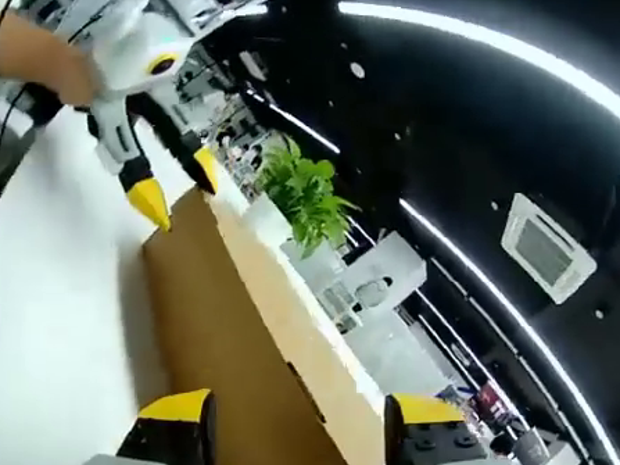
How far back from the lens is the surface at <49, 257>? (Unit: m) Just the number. 0.14
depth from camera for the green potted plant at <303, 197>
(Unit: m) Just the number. 0.83
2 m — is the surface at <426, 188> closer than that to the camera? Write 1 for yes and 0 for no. 0
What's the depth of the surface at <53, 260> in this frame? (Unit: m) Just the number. 0.14
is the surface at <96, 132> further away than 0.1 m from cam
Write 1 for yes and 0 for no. 1
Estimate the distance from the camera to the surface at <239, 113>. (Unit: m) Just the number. 5.33
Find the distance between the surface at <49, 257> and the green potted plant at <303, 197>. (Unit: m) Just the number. 0.71
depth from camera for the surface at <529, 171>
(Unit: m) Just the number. 1.88
